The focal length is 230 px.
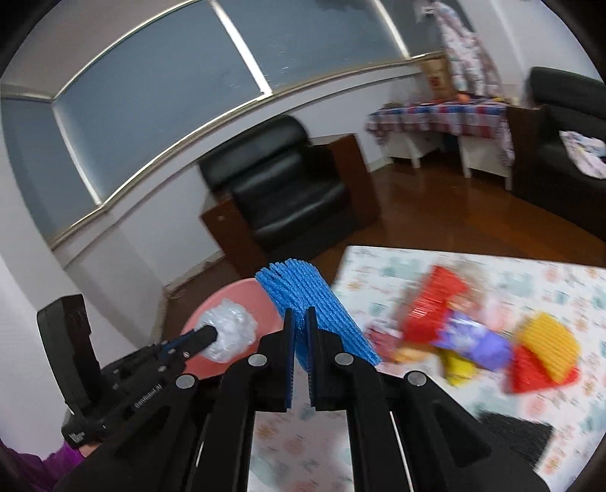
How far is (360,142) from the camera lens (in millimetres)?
1854

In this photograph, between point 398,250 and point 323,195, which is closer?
point 398,250

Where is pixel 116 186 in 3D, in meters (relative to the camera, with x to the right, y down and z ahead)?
(-1.426, -0.548, 1.330)

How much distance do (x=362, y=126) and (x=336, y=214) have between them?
1138mm

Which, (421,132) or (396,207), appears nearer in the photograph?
(396,207)

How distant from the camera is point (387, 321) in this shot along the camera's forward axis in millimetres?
284

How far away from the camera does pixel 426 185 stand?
1440 millimetres

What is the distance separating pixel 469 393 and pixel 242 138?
1.707m

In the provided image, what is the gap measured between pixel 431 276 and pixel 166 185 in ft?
5.913

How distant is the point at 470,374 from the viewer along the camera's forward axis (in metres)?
0.168

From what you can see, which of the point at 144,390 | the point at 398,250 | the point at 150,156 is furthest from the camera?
the point at 150,156

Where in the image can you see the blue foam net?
[332, 313]

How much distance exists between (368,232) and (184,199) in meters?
1.338

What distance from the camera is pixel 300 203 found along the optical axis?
117.0 cm

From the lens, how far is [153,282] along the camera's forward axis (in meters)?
1.658

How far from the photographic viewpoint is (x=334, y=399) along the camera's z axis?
0.220ft

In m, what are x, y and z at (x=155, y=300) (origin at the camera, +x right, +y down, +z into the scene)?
(-1.157, 0.349, 1.583)

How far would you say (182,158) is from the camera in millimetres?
1425
